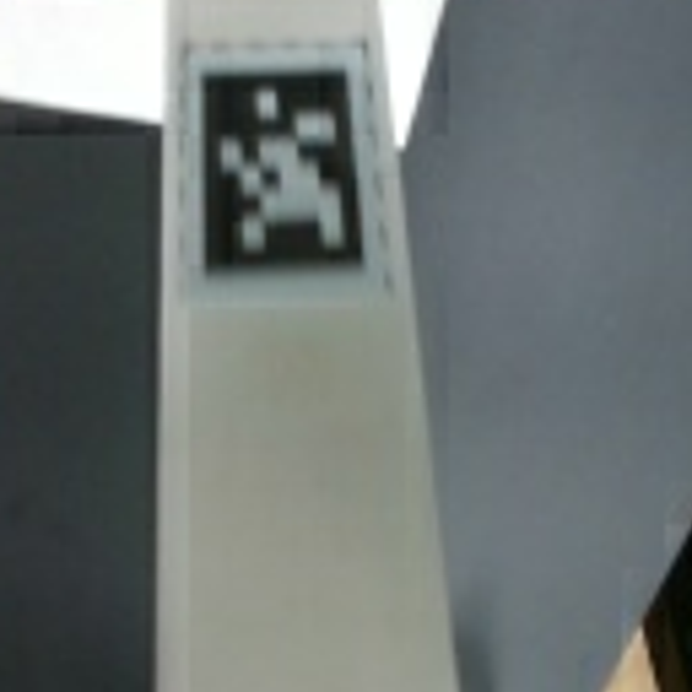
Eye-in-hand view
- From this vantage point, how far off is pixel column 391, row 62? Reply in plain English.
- The distance between the lens and pixel column 391, row 62 is 0.195 m.
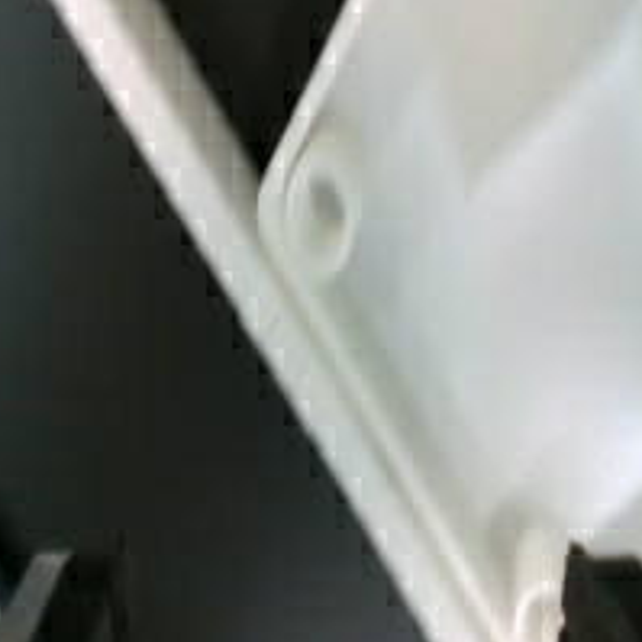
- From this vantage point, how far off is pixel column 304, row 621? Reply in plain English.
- The distance between the lens and pixel column 304, row 621 is 0.350 m.
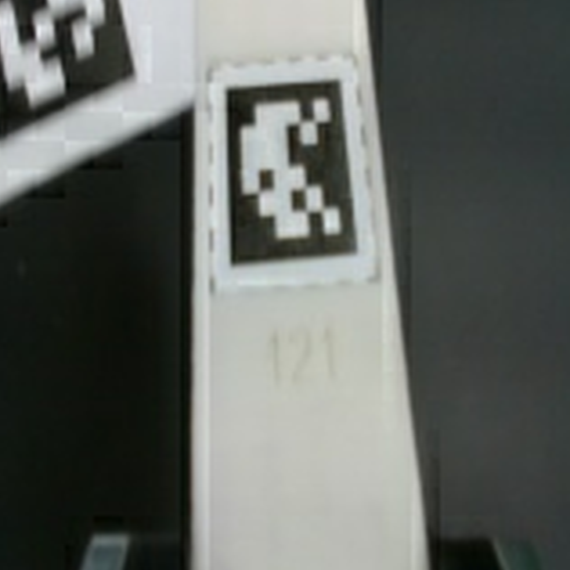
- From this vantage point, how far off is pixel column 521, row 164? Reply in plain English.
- The distance between the lens and pixel column 521, row 164 is 0.222 m.
